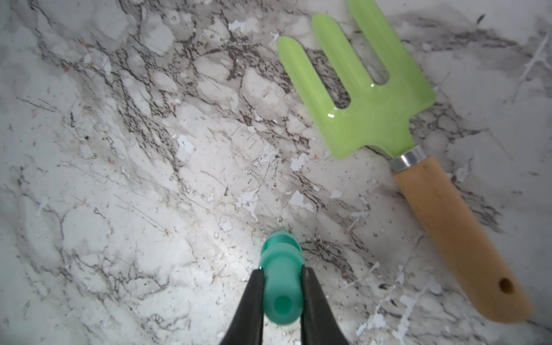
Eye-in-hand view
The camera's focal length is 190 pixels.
The camera is separated from the wooden handle near x=461, y=235 by 9.6 cm.
From the camera's viewpoint, the closer of the marble table near x=119, y=194 and the small teal stamp near x=281, y=256 is the small teal stamp.
Going straight from the small teal stamp near x=281, y=256 to the marble table near x=119, y=194 covers 12.8 cm.
In camera coordinates, point x=229, y=98 has a depth of 13.6 cm.
Straight-line distance, point x=105, y=296 to the wooden handle near x=461, y=235: 22.8 cm.
